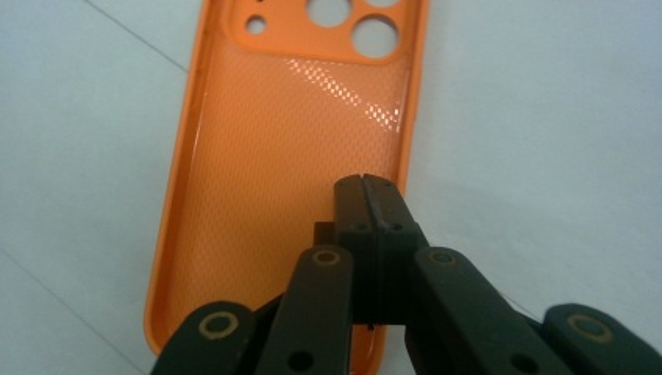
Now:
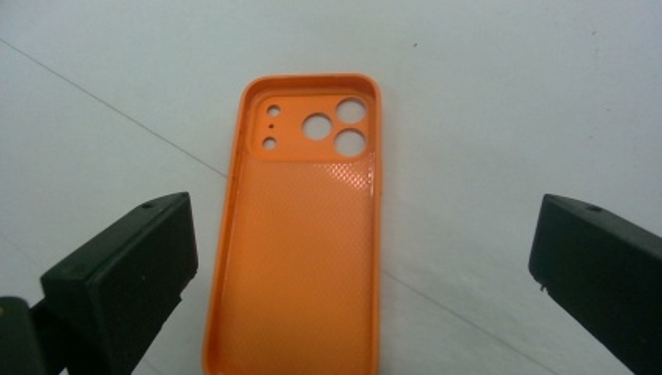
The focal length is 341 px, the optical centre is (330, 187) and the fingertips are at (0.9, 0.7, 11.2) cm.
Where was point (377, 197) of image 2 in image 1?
[407, 124]
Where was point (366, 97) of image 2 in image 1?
out of view
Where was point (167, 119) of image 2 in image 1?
out of view
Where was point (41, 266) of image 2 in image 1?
out of view
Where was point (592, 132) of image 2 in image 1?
out of view
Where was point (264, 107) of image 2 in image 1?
out of view
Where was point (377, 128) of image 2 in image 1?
[419, 22]
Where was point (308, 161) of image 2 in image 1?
[311, 58]
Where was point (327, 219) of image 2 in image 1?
[333, 146]
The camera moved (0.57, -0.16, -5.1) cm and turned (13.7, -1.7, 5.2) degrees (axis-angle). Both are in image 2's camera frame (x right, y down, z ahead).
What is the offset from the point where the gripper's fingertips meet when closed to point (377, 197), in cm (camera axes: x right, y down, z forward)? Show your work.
Same point in image 1: (407, 124)
Lens distortion: small
With the camera's turn undone = (407, 124) rotated by (-13.7, 1.7, -5.2) degrees = (414, 199)
Shift in x = 414 − 377 = 37 px
Pixels from centre = 414 − 330 = 84 px
Depth = (focal length × move right − pixels from centre × move ahead) / shift = (341 × 0.57 − 84 × (-5.1)) / 37 = (194.37 − (-428.4)) / 37 = 622.77 / 37 = 16.8 cm
Right of the camera = (x − centre x) × depth / focal length = (377 − 330) × 16.8 / 341 = 2.3 cm
Down from the camera = (y − centre y) × depth / focal length = (197 − 187) × 16.8 / 341 = 0.5 cm
From the fingertips = (right, down, depth) − fingertips = (2.3, 0.5, 16.8) − (0.9, 0.7, 11.2) = (1.4, -0.2, 5.6) cm
Would closing now pinch that exact spot? no
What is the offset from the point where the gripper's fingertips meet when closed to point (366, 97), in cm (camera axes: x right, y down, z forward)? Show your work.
Same point in image 1: out of view, so can't triangulate
Depth by eye ≈ 18.9 cm
Right of the camera = (x − centre x) × depth / focal length = (366 − 330) × 18.9 / 341 = 2.0 cm
Down from the camera = (y − centre y) × depth / focal length = (97 − 187) × 18.9 / 341 = -5.0 cm
From the fingertips = (right, down, depth) − fingertips = (2.0, -5.0, 18.9) − (0.9, 0.7, 11.2) = (1.1, -5.7, 7.7) cm
Would closing now pinch that exact spot? no
